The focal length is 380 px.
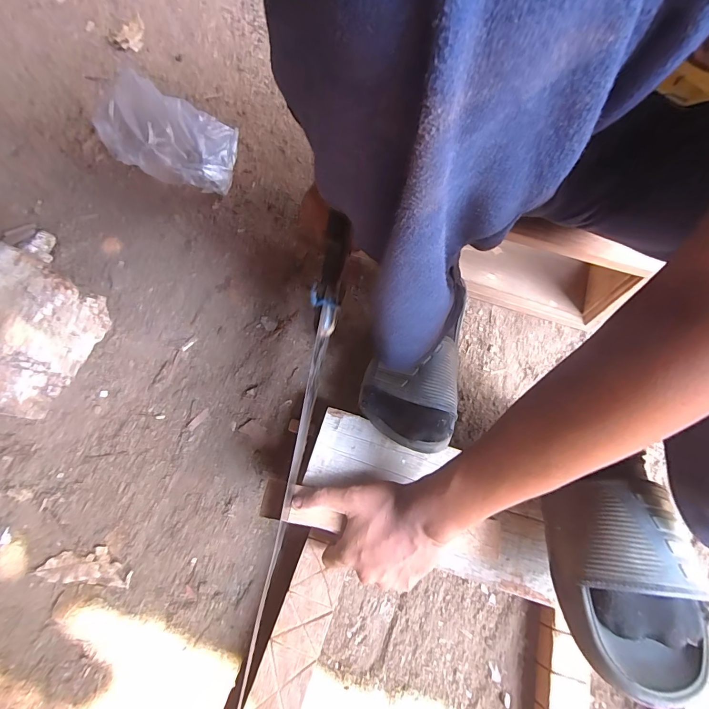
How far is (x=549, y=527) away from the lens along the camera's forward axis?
334 millimetres

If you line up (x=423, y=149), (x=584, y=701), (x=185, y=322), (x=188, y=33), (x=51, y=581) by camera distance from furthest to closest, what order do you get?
(x=188, y=33) > (x=185, y=322) > (x=51, y=581) > (x=584, y=701) > (x=423, y=149)

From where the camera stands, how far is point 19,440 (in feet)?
1.545

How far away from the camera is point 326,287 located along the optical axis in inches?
13.66

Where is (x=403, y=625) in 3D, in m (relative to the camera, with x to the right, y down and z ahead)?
(0.053, 0.292, 0.411)

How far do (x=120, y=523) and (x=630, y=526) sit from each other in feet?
1.652

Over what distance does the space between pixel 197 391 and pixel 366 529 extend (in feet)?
0.960

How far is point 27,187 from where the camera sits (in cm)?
65.6

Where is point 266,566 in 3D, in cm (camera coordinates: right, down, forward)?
(-10.1, 24.1, 43.5)

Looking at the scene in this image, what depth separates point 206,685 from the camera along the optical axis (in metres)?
0.391

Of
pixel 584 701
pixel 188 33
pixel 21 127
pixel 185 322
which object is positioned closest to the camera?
pixel 584 701

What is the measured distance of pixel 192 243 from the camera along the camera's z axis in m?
0.615

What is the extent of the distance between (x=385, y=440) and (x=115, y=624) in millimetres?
348

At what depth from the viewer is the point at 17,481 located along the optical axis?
44.5 centimetres

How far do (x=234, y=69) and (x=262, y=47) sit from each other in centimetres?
9.6

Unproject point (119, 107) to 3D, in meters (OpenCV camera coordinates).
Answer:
(-0.361, -0.379, 0.585)

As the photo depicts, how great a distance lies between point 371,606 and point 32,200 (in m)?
0.809

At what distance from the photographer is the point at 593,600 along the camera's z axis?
0.275m

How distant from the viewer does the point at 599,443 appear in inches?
7.66

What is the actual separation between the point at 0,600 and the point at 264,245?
53.5cm

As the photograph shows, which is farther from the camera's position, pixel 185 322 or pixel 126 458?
pixel 185 322

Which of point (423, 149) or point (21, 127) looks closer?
point (423, 149)
